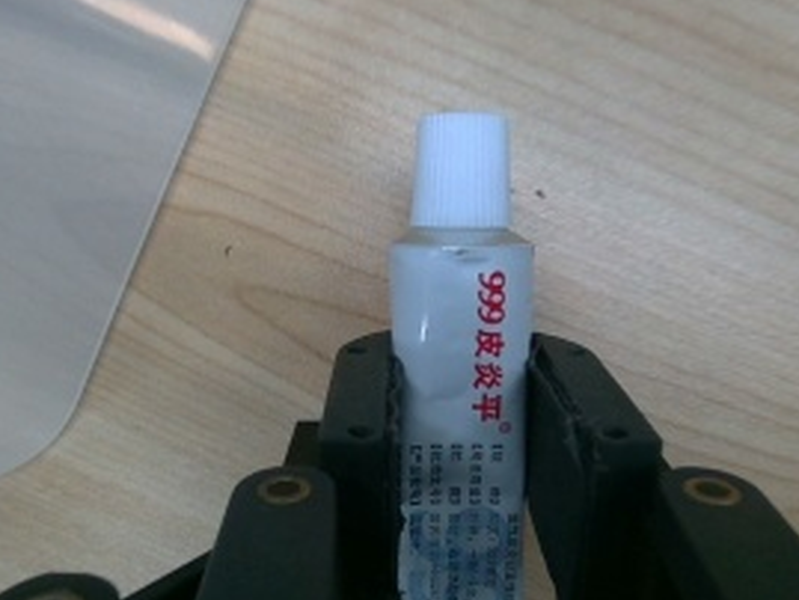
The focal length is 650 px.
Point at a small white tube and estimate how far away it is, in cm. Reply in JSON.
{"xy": [461, 262], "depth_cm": 8.7}
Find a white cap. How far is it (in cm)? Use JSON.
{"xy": [461, 138], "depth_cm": 9.0}
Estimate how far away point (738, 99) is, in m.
0.121
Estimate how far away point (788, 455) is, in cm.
12.6
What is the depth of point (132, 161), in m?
0.127
